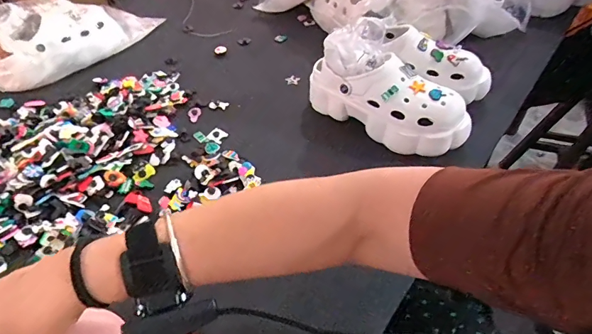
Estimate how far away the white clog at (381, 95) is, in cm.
63.3
